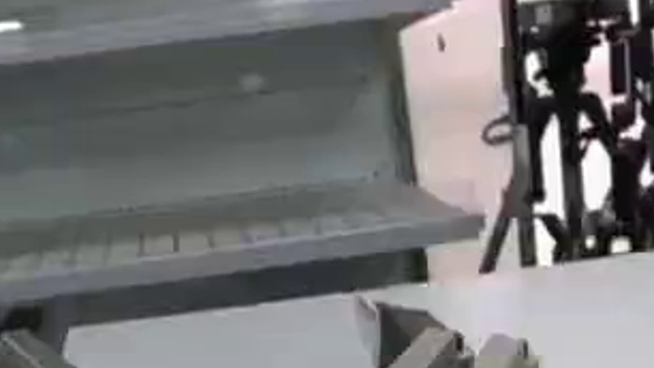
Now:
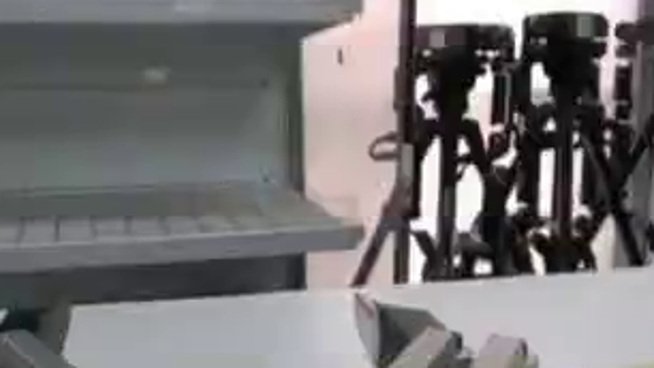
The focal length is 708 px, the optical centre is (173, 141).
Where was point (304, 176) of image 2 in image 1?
[416, 168]
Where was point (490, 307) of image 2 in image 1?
[621, 282]
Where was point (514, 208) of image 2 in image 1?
[649, 181]
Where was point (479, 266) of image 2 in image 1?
[617, 244]
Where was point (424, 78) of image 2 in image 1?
[533, 56]
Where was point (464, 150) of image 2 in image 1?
[586, 126]
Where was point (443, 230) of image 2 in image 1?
[571, 210]
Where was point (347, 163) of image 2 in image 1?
[463, 150]
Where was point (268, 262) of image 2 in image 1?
[389, 257]
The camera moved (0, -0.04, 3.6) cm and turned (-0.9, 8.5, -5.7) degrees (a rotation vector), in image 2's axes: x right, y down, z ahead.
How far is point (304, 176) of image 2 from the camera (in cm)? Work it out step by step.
Match in image 1: (416, 168)
Lens distortion: small
With the camera's turn undone = (416, 168) rotated by (0.9, -8.5, 5.7) degrees = (300, 174)
Shift in x = 300 - 304 = -4 px, too small to triangulate
Depth ~ 147.1 cm
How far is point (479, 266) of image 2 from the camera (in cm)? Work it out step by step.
Match in image 1: (617, 244)
Lens distortion: small
With the camera's turn undone = (617, 244) rotated by (0.9, -8.5, 5.7) degrees = (471, 261)
Shift in x = 471 - 479 = -8 px, too small to triangulate
Depth ~ 125.9 cm
